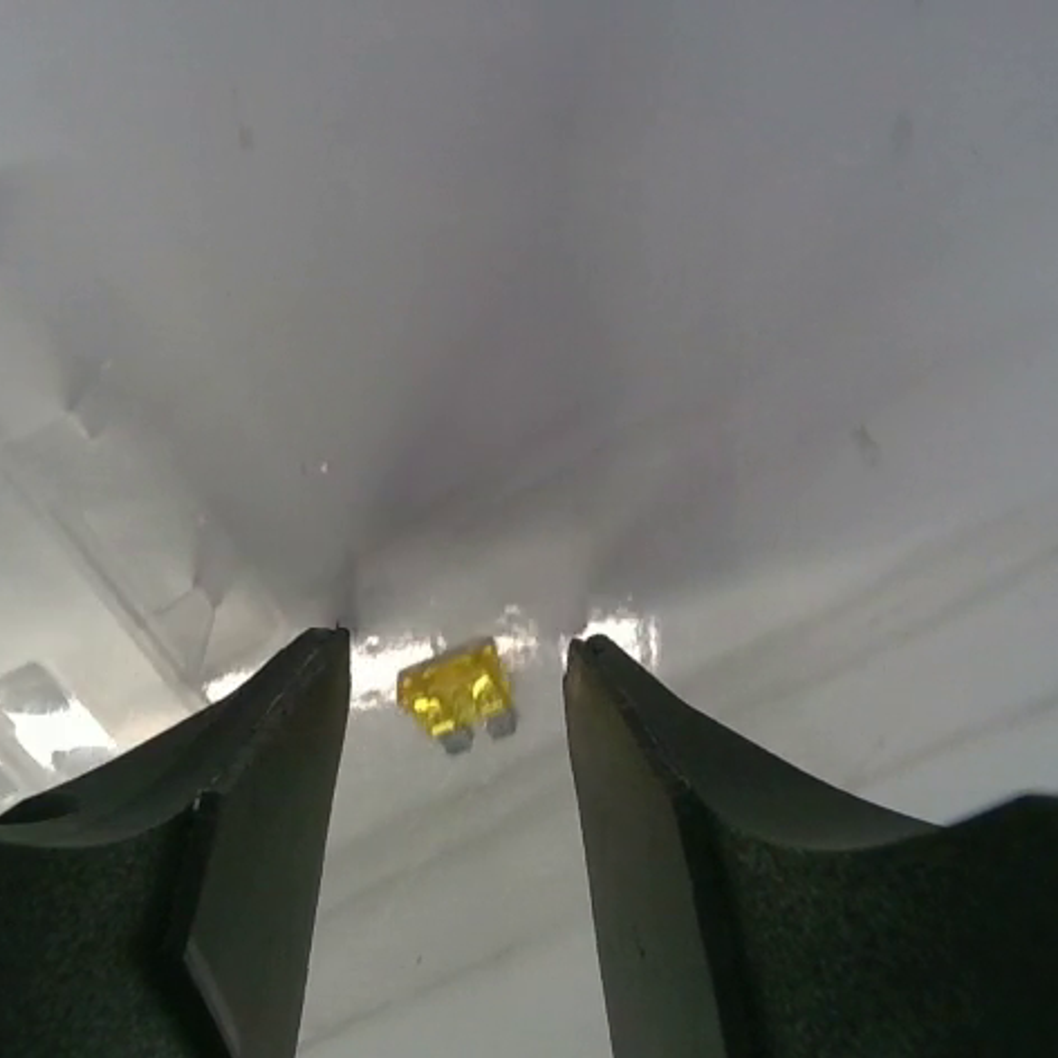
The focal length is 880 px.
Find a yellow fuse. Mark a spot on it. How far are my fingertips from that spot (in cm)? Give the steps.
Where the fingertips would meet: at (439, 650), depth ≈ 14.9 cm
Yellow fuse: at (453, 693), depth ≈ 16.1 cm
Ahead = object depth - fingertip depth = 16.1 - 14.9 = 1.2 cm
Right of the fingertips ≈ 0.2 cm
Down from the fingertips ≈ 0.9 cm
Total distance = sqrt(ahead^2 + right^2 + down^2) = sqrt(1.2^2 + 0.2^2 + 0.9^2) = 1.5 cm
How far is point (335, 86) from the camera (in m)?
0.116
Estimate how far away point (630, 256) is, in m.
0.128
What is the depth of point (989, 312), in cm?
13.4
